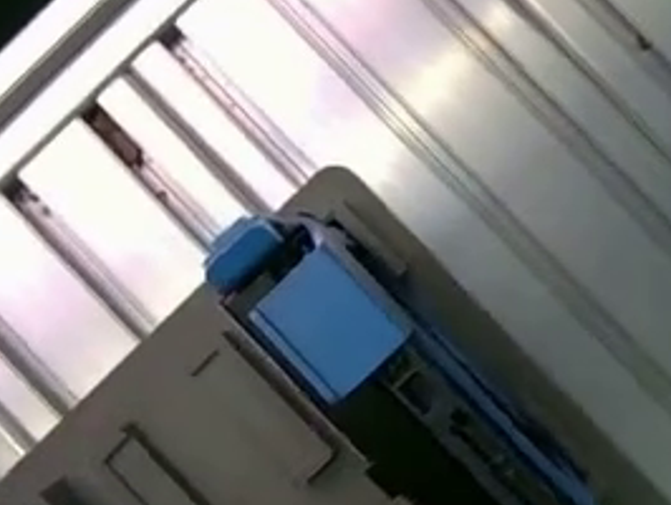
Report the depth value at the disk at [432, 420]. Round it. 21 cm
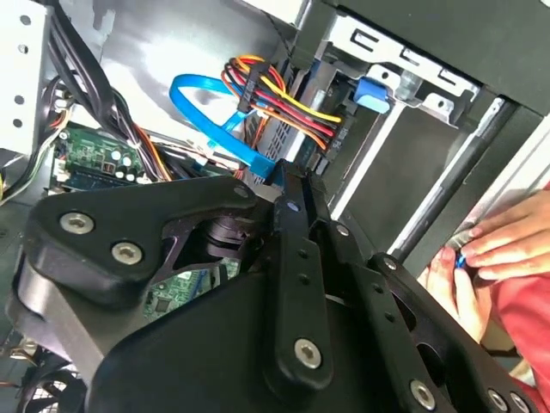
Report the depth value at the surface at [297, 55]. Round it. 14 cm
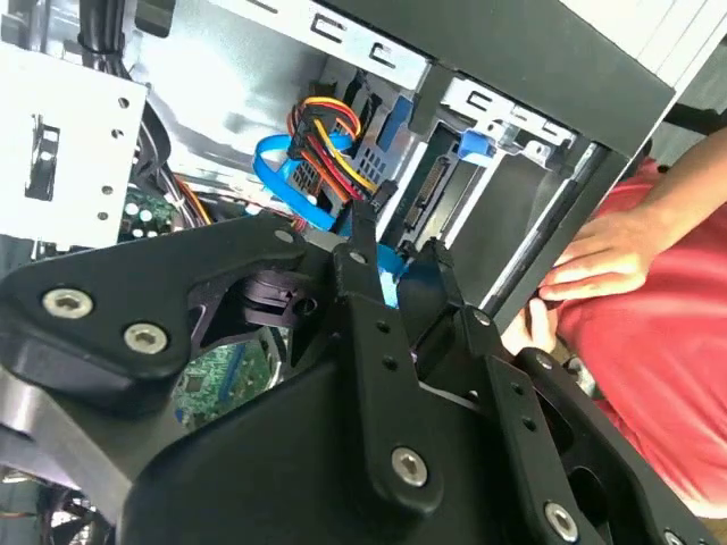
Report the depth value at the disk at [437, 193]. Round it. 22 cm
